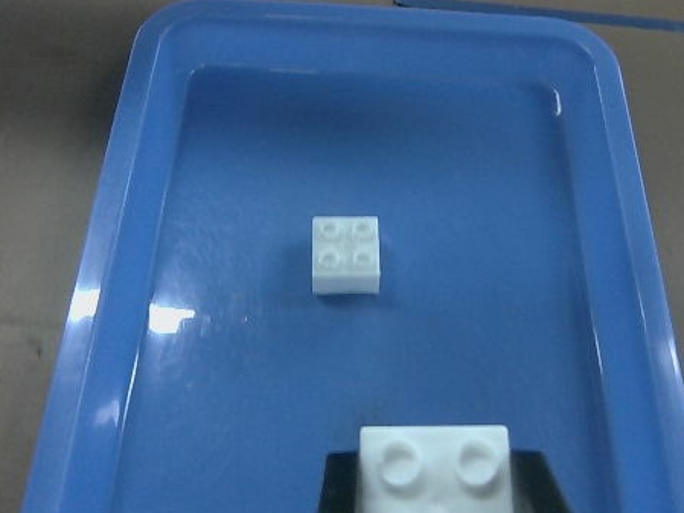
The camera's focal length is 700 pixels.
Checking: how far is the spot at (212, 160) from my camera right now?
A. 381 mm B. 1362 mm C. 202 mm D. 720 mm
A. 381 mm
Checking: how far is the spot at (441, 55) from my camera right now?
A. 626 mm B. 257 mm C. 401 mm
C. 401 mm
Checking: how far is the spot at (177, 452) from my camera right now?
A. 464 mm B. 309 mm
B. 309 mm
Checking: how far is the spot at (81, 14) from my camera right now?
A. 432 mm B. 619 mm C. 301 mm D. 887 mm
A. 432 mm
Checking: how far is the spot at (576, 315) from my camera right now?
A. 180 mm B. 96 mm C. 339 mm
C. 339 mm
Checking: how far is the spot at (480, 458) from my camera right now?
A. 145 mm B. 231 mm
A. 145 mm
